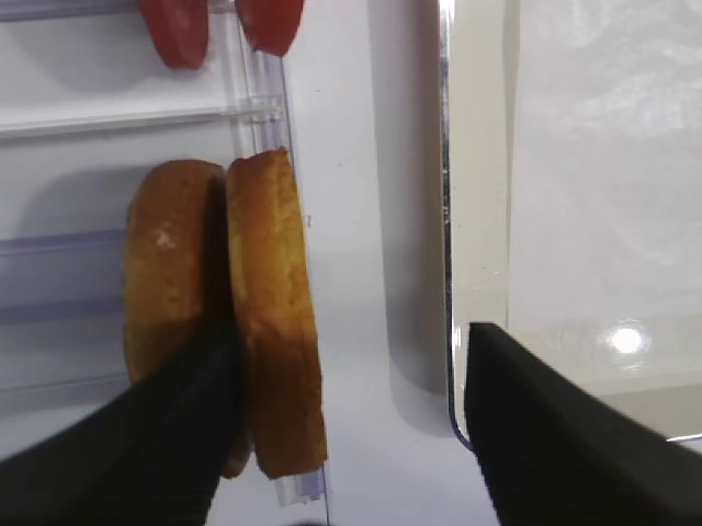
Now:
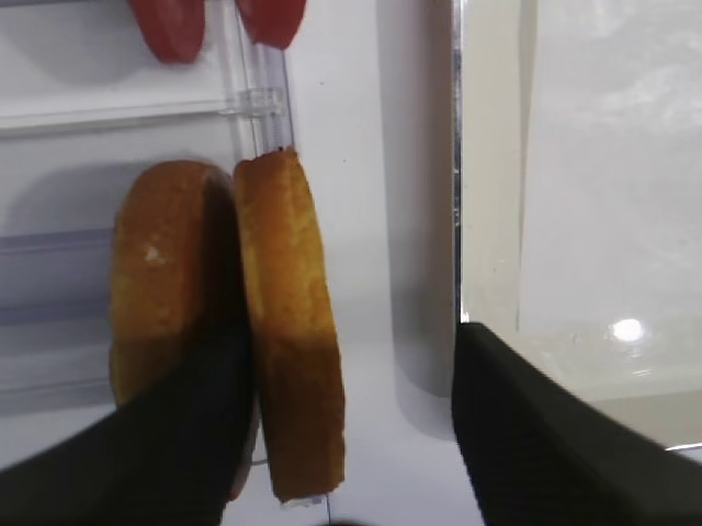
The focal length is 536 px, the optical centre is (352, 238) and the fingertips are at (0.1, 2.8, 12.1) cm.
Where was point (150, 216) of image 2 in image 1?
[161, 205]
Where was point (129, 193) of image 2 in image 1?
[141, 186]
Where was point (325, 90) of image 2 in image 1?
[322, 98]
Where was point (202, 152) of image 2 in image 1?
[204, 156]
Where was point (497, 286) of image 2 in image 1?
[487, 285]
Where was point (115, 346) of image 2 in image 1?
[127, 324]
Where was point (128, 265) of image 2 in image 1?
[141, 249]
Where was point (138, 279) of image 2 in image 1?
[151, 262]
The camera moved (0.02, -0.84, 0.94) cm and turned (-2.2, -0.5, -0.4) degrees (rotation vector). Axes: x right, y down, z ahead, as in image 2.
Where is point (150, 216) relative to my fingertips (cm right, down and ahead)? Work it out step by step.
In image 1: (161, 205)
Lens distortion: small
With the camera's turn undone = (161, 205) rotated by (2.2, 0.5, 0.4) degrees = (166, 183)
Parallax in y = 183 - 216 = -33 px
Pixels from centre = 183 - 238 = -55 px
Depth = (focal length * move down - pixels from centre * move ahead) / parallax = (536 * (-0.84) - (-55) * 0.94) / (-33) = (-450.24 - (-51.7)) / (-33) = -398.54 / (-33) = 12.1 cm
Right of the camera = (x - centre x) * depth / focal length = (150 - 352) * 12.1 / 536 = -4.6 cm
Down from the camera = (y - centre y) * depth / focal length = (216 - 238) * 12.1 / 536 = -0.5 cm
From the fingertips = (right, down, depth) - fingertips = (-4.6, -0.5, 12.1) - (0.1, 2.8, 12.1) = (-4.7, -3.3, 0.0) cm
Between the fingers? no
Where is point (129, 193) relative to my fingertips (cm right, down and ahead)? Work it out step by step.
In image 1: (141, 186)
Lens distortion: small
With the camera's turn undone = (141, 186) rotated by (2.2, 0.5, 0.4) degrees = (146, 164)
Parallax in y = 164 - 193 = -29 px
Pixels from centre = 164 - 238 = -74 px
Depth = (focal length * move down - pixels from centre * move ahead) / parallax = (536 * (-0.84) - (-74) * 0.94) / (-29) = (-450.24 - (-69.56)) / (-29) = -380.68 / (-29) = 13.1 cm
Right of the camera = (x - centre x) * depth / focal length = (129 - 352) * 13.1 / 536 = -5.5 cm
Down from the camera = (y - centre y) * depth / focal length = (193 - 238) * 13.1 / 536 = -1.1 cm
From the fingertips = (right, down, depth) - fingertips = (-5.5, -1.1, 13.1) - (0.1, 2.8, 12.1) = (-5.6, -3.9, 1.0) cm
Between the fingers? no
